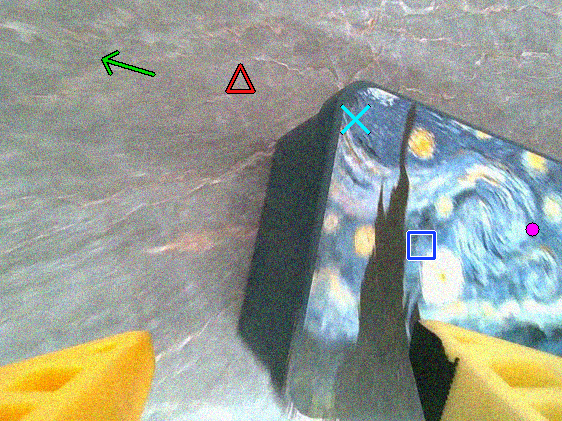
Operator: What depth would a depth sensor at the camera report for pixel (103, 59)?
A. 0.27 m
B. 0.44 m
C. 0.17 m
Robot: C.
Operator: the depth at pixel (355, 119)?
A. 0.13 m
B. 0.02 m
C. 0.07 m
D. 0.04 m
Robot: A.
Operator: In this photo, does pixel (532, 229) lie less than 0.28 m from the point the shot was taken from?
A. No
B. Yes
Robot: B.
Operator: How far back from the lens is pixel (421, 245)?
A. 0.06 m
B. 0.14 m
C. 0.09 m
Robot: B.
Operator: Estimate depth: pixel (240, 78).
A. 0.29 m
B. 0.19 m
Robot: B.
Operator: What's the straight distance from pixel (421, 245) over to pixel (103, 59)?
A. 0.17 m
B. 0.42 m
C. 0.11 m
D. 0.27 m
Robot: A.
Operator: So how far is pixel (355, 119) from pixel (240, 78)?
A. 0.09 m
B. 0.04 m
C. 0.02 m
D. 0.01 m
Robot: A.
